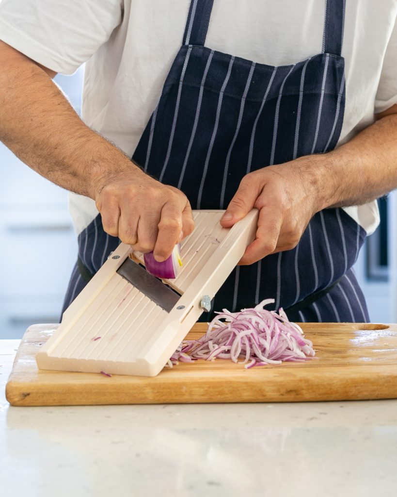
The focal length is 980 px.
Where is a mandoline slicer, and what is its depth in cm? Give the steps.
Location: (146, 303)
Edge pixels: (43, 369), (257, 213)
Apparent size = sqrt((257 - 43)**2 + (369 - 213)**2) = 265 px
Actual size ~ 27.0 cm
Distance = focal length * actual size / apparent size = 980 * 27.0 / 265 = 99.8 cm
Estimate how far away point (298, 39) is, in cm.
116.6
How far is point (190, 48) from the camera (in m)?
1.155
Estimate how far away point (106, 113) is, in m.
1.202
